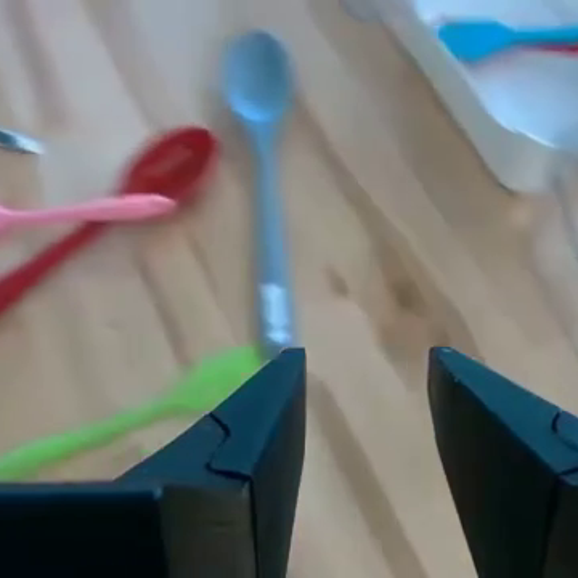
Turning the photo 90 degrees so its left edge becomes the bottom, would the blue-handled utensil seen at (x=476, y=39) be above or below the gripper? Above
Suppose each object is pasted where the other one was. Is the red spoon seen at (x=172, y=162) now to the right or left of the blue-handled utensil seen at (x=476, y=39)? Right
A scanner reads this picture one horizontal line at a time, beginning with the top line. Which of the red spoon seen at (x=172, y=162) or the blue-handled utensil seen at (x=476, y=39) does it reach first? The blue-handled utensil
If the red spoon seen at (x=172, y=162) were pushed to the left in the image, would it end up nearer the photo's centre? No
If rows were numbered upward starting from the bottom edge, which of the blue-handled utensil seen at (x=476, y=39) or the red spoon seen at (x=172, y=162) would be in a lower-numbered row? The red spoon
